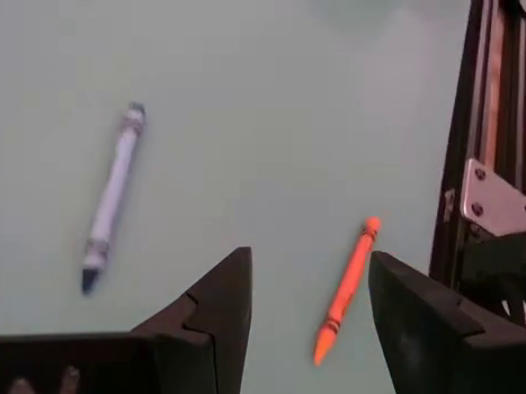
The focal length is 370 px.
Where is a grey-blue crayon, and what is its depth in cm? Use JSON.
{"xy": [114, 196], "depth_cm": 15.9}
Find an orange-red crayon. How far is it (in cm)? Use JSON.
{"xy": [345, 292], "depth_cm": 18.7}
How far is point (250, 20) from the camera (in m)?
0.229
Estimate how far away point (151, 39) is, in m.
0.195
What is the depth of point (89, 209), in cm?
15.6
